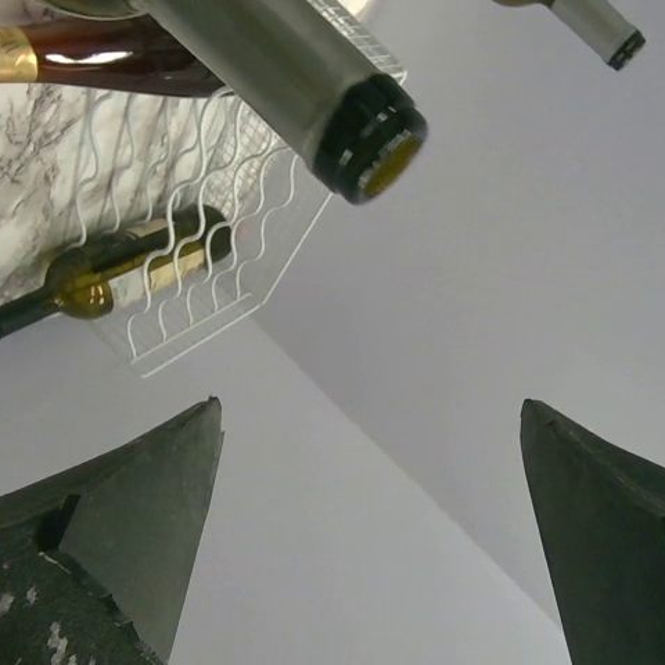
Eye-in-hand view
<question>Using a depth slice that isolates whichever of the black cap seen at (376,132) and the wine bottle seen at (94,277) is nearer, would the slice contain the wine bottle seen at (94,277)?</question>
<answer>No</answer>
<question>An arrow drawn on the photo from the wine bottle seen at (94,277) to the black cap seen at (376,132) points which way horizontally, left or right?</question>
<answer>Right</answer>
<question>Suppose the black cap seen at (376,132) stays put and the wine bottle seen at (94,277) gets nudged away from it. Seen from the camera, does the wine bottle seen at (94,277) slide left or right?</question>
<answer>Left</answer>
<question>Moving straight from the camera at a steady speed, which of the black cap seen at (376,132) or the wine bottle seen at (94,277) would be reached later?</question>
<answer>The wine bottle</answer>
